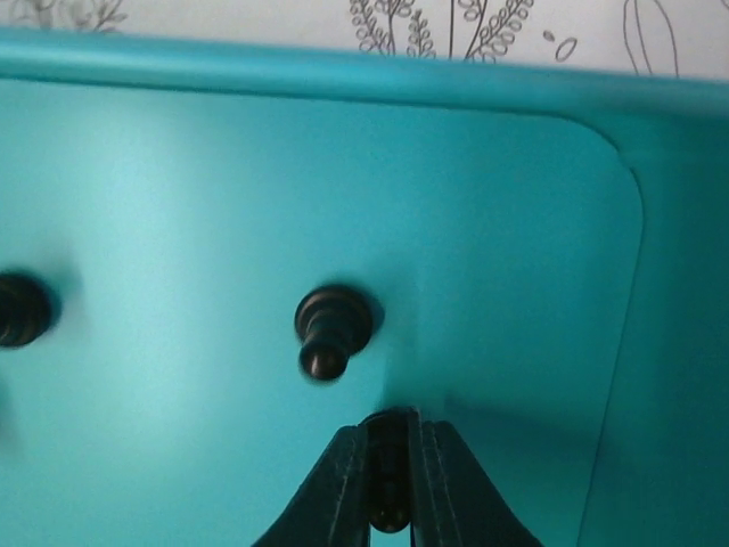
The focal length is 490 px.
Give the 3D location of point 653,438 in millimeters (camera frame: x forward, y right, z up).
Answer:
(82, 50, -29)

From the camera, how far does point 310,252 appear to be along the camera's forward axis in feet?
0.32

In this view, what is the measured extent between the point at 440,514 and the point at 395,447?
0.03 meters

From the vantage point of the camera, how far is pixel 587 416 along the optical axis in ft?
0.34

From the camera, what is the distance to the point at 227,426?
0.11m

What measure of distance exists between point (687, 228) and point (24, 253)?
124 mm

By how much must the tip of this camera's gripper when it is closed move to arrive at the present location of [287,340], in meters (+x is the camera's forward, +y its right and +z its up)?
(0.008, -0.023, 0.021)

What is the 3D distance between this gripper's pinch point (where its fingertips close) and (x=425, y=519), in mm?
32

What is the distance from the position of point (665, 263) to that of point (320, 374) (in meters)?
0.06

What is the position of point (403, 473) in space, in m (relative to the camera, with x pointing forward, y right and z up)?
(0.085, 0.007, -0.035)

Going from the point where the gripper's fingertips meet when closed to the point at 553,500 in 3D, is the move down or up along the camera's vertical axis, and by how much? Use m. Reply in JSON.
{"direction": "down", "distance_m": 0.018}

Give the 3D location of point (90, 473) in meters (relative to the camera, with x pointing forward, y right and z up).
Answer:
(0.115, -0.063, -0.046)

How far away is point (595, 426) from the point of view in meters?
0.10

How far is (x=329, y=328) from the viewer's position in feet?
0.29

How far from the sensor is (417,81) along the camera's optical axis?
0.283ft

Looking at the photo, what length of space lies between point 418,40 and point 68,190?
0.07 m

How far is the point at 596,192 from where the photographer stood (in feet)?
0.30

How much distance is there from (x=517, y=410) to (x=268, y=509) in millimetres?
62

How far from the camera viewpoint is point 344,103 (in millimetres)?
90

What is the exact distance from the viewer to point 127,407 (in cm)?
10.9

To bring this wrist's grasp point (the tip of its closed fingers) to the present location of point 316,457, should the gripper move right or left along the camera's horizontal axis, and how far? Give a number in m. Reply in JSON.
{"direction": "left", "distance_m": 0.017}

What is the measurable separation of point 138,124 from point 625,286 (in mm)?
99
